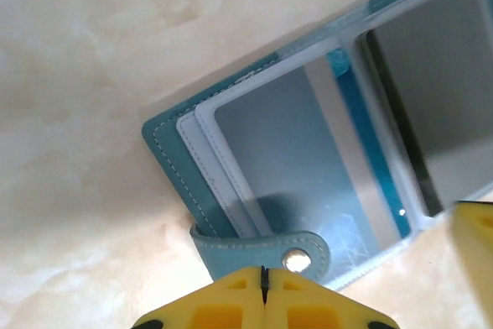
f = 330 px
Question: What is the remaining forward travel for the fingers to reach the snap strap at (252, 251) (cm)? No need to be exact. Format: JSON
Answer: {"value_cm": 2}

